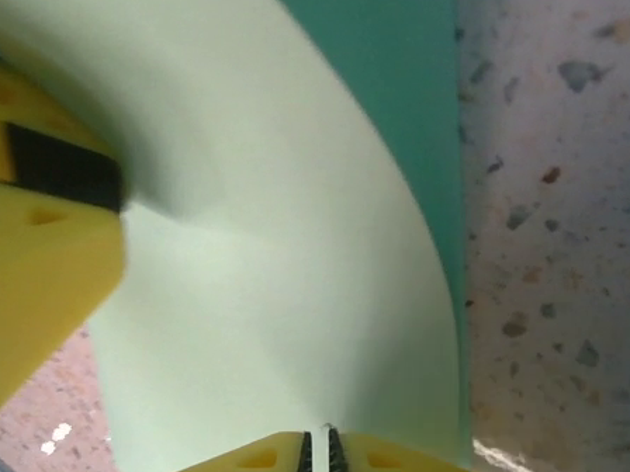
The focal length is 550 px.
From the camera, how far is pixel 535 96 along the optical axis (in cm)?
6.3

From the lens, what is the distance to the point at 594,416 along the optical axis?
7.5 cm

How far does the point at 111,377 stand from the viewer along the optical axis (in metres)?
0.151

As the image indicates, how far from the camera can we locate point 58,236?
0.084 m

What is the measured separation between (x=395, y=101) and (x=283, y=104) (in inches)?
0.69

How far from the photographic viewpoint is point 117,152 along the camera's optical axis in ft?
0.360

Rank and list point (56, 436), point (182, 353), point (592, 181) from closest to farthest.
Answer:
point (592, 181)
point (182, 353)
point (56, 436)

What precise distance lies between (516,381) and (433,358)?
12 mm

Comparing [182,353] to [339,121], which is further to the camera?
[182,353]

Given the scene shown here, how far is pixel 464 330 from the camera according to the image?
81 millimetres

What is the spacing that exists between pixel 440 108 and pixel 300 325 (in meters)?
0.047

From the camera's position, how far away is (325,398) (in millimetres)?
103

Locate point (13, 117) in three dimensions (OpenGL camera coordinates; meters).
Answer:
(-0.055, 0.022, -0.100)

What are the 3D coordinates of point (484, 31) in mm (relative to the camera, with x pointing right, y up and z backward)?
(19, 23, -63)

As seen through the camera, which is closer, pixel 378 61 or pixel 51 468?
pixel 378 61

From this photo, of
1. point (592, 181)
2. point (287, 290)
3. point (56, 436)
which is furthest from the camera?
point (56, 436)

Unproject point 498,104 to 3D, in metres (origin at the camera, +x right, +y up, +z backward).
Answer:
(0.022, 0.016, -0.066)

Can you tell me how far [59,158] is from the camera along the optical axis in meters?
0.105

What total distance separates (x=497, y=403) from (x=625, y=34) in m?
0.054

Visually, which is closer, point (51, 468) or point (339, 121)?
point (339, 121)

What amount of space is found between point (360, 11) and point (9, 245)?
5.7 cm

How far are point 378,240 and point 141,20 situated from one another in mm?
52

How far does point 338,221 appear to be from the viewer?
83 millimetres
